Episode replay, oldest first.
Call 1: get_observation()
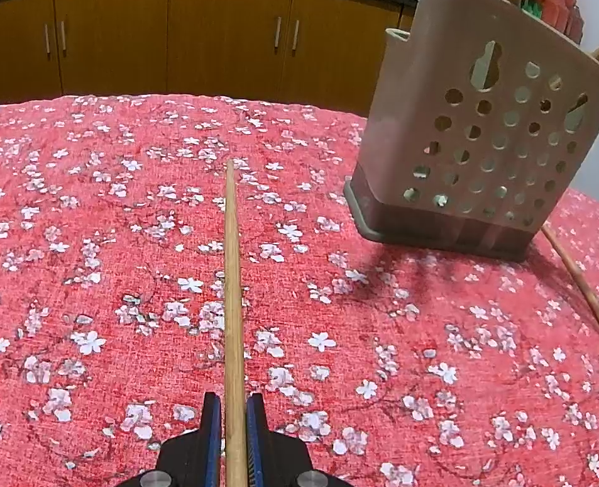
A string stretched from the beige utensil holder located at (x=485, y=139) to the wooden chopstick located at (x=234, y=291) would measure 14.3cm.
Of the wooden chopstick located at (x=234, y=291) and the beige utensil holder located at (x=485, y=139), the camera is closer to the wooden chopstick.
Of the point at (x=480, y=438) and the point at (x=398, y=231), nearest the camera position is the point at (x=480, y=438).
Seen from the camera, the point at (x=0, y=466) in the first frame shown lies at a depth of 8.2cm.
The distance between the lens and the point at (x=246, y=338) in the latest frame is 14.7cm.
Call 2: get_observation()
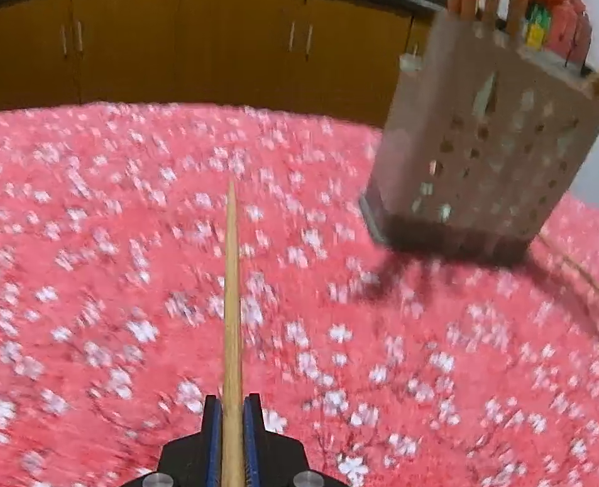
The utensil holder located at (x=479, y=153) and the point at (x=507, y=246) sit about 8.8cm from each other.
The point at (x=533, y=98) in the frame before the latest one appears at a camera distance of 15.9cm.
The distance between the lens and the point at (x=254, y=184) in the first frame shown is 23.0cm.
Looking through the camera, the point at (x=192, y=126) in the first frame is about 27.4cm away.
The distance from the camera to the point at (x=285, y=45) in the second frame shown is 120.8cm.
